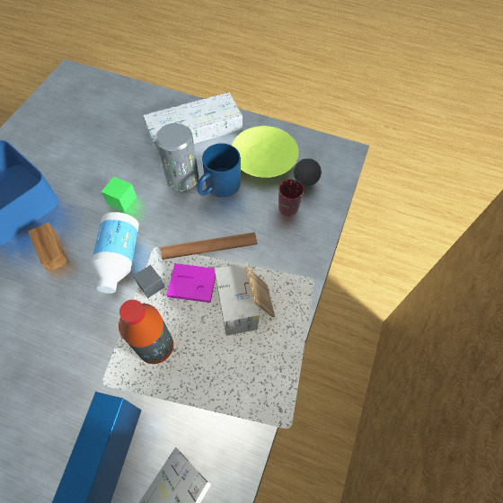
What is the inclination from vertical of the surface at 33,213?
~0 deg

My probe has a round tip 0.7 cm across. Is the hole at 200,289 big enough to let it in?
yes

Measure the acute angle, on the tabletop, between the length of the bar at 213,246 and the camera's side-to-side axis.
~11 deg

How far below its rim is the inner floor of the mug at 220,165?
~6.8 cm

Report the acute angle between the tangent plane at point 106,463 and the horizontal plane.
~90 deg

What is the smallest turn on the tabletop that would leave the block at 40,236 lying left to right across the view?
~59 deg

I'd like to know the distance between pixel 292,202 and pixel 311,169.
~8.7 cm

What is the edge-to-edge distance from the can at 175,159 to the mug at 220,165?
~1.4 cm

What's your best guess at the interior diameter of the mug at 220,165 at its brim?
~6.7 cm

